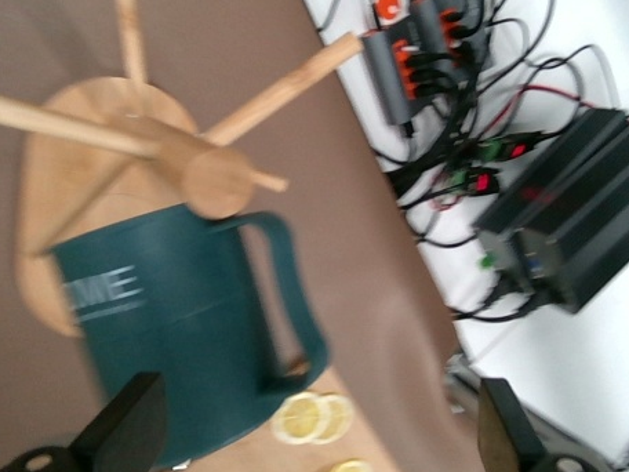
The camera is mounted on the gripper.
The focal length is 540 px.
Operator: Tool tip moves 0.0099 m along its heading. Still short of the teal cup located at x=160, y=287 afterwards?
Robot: Yes.
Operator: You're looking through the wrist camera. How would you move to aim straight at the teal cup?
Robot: Left 0.056 m and up 0.032 m.
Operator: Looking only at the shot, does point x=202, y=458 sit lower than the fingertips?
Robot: Yes.
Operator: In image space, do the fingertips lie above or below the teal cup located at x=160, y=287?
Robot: Below.
